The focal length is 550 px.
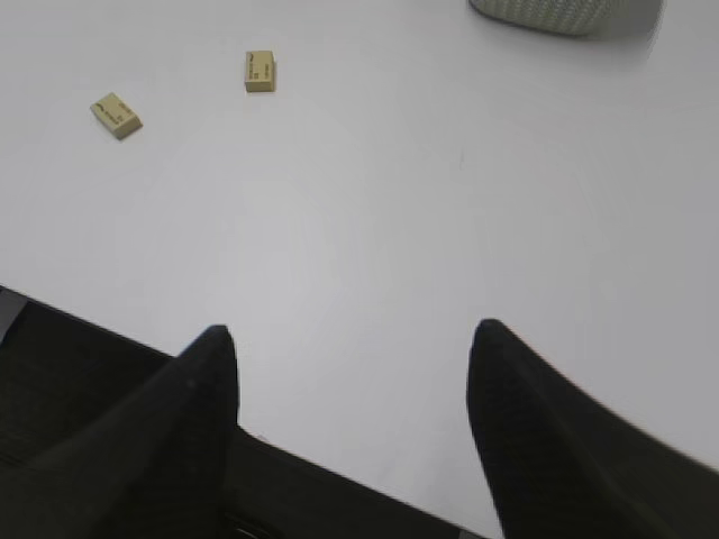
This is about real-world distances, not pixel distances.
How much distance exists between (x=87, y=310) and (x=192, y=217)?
8.8cm

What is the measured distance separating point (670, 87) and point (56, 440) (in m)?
1.063

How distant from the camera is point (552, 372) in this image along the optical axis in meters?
0.096

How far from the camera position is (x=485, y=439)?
110 mm

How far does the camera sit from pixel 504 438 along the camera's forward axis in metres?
0.099

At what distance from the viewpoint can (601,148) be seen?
406 millimetres

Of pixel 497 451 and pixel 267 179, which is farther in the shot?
pixel 267 179

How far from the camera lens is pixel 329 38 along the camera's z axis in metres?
0.457

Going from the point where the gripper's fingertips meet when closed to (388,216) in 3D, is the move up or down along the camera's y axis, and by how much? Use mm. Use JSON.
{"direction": "up", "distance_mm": 48}

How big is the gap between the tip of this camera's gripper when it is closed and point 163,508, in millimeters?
52

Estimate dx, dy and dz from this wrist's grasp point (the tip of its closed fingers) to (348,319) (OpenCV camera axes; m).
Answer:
(-0.007, 0.019, 0.224)

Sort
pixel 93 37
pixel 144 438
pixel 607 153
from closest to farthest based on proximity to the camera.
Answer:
pixel 144 438 < pixel 607 153 < pixel 93 37

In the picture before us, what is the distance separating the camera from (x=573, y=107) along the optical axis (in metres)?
0.424

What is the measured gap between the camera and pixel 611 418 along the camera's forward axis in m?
0.082

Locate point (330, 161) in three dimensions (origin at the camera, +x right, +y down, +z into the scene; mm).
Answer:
(-22, -64, 401)

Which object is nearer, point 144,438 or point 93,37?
point 144,438

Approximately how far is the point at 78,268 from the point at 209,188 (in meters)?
0.099

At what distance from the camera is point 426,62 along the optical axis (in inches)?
17.54

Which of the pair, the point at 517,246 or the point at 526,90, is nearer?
the point at 517,246

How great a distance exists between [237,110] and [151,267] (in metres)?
0.139

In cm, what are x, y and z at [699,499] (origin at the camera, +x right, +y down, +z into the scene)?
(3.7, 2.8, 6.1)

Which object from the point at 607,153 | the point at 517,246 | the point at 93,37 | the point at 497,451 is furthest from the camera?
the point at 93,37

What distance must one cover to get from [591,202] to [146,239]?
305mm

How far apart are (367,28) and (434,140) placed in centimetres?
12.6

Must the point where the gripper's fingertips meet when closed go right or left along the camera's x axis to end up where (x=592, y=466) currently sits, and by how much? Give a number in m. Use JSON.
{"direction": "right", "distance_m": 0.030}

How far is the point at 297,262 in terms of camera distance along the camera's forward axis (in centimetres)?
36.4

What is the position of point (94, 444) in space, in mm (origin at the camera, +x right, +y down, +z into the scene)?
(-36, 26, 75)
